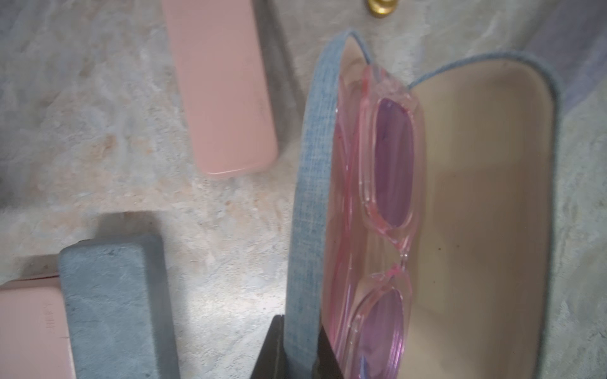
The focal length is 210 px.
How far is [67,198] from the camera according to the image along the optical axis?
0.658 ft

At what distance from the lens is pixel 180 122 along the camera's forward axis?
19.9 centimetres

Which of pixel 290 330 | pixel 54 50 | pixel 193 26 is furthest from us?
pixel 54 50

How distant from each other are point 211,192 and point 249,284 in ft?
0.309

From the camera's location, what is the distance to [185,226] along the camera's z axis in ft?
0.684

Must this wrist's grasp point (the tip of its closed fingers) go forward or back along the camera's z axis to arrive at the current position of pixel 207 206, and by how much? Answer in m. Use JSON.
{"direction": "forward", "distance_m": 0.113}

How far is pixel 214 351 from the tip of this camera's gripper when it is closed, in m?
0.178

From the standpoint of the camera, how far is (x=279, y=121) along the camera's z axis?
0.204 m

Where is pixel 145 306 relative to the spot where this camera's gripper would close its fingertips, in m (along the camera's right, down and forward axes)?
(-0.124, 0.033, 0.079)

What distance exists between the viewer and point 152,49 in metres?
0.194

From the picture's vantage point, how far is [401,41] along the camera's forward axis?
0.206 meters

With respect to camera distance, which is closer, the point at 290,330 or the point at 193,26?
the point at 290,330

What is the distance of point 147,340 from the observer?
0.177m

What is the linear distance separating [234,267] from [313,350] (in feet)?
0.555

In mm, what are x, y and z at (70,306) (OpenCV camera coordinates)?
(-185, 83, 174)

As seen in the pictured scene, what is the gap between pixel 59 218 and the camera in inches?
7.93

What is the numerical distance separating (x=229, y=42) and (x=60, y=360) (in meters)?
0.285

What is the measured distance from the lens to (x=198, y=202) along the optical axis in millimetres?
208

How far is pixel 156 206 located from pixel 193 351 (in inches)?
5.59

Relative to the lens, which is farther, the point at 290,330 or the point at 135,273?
the point at 135,273

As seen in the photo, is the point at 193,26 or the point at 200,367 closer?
the point at 193,26

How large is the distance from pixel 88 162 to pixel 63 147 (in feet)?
0.080

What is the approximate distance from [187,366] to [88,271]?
12.8 centimetres

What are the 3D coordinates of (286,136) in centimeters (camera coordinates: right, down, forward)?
(-0.9, -5.4, 20.6)

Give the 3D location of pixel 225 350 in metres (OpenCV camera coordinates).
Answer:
(-0.073, 0.148, 0.219)

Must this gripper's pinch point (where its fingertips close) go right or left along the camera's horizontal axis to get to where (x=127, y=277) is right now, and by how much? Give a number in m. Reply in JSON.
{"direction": "left", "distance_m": 0.137}

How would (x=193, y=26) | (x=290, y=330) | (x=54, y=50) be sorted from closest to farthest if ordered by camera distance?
(x=290, y=330), (x=193, y=26), (x=54, y=50)
